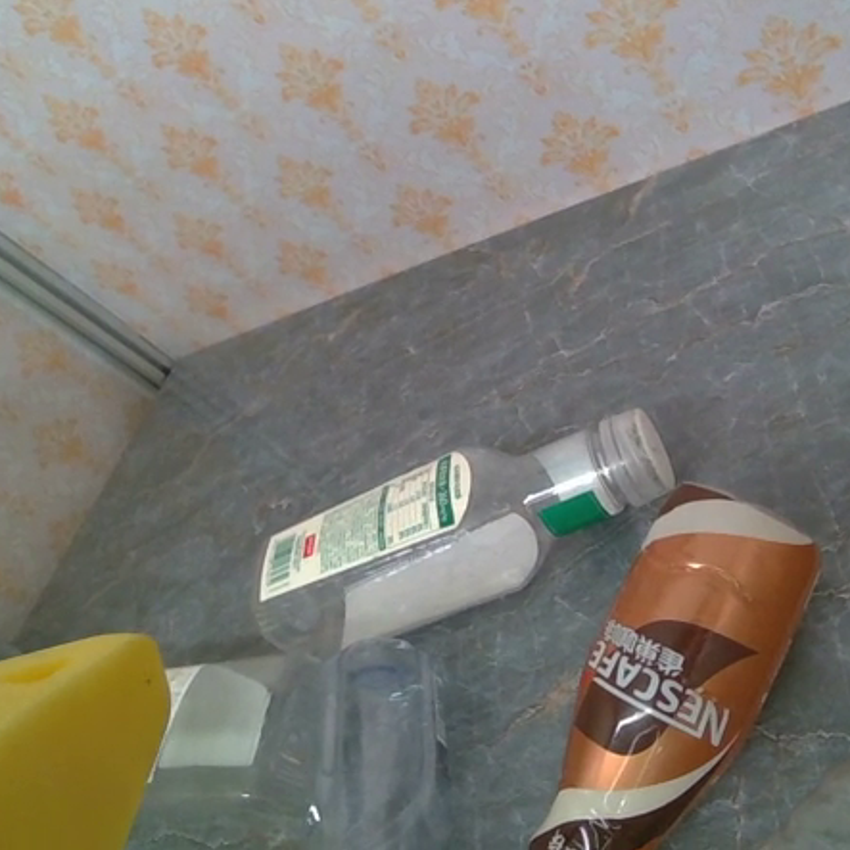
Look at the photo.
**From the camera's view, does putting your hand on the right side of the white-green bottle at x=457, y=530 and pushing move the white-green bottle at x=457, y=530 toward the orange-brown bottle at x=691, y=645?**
No.

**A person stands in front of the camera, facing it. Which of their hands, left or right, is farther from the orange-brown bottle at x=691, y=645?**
Right.

